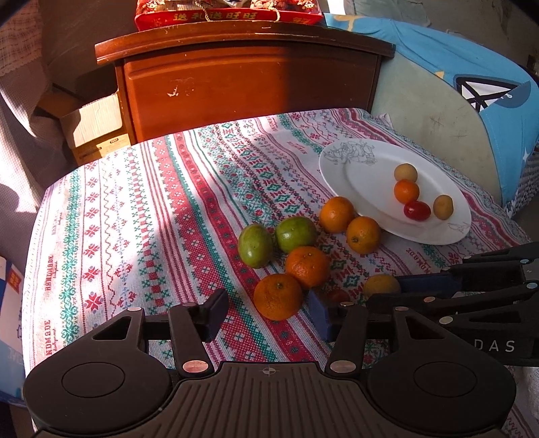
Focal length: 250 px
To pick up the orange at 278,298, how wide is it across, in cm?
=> About 3.2 cm.
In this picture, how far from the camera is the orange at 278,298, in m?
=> About 0.154 m.
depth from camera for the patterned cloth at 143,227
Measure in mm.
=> About 213 mm.
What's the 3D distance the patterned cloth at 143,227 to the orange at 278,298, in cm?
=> About 14.4 cm.
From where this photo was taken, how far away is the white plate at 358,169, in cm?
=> About 29.4 cm.
